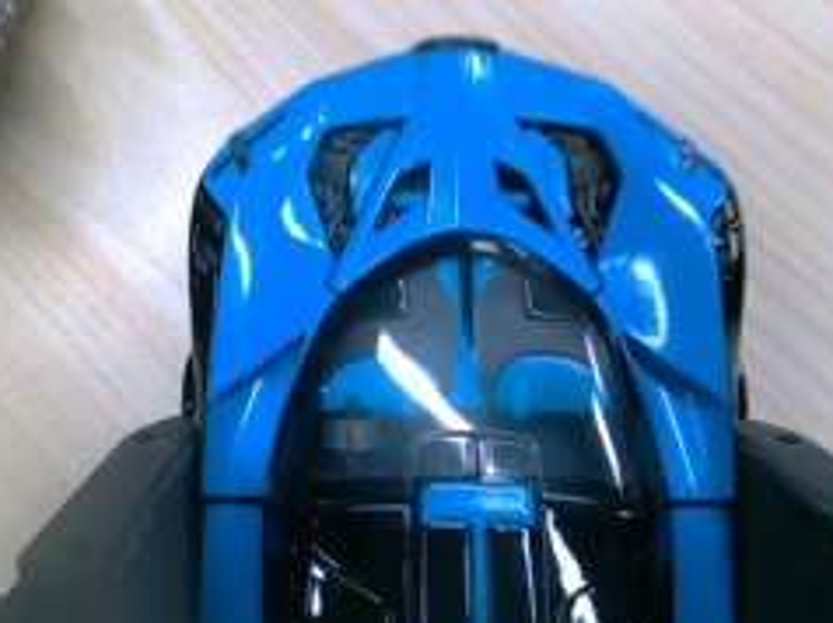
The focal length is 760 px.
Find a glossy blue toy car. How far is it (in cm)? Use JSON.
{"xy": [463, 397], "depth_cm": 7.9}
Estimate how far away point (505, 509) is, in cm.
7.5
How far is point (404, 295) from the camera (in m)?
0.081
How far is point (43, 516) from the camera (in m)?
0.122
